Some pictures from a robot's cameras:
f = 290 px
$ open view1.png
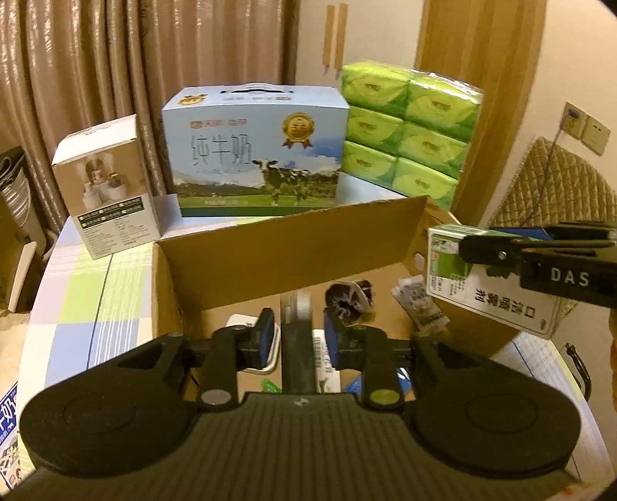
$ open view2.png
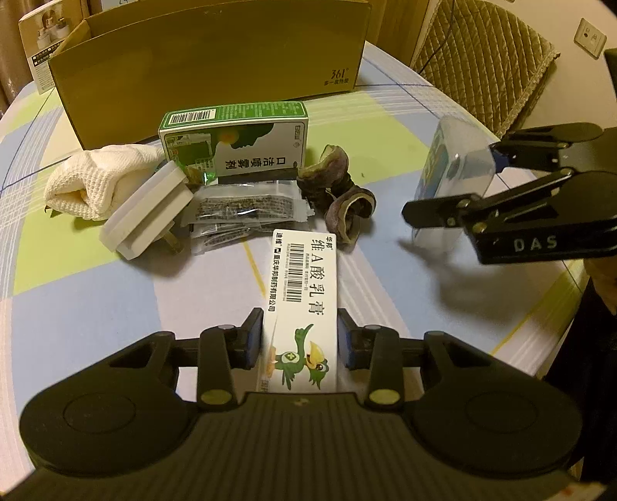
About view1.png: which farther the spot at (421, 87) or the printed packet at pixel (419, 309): The spot at (421, 87).
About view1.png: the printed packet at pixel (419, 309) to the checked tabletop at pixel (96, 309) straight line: 442 mm.
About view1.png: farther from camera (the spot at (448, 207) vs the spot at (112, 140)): The spot at (448, 207).
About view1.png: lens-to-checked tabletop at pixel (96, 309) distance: 325 mm.
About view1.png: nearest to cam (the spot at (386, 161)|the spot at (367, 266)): The spot at (367, 266).
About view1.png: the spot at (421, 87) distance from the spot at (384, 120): 102 mm.
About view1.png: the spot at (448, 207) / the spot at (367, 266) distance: 257 mm.
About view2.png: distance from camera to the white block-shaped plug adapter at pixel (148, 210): 144 mm.
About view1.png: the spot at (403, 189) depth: 559 mm.
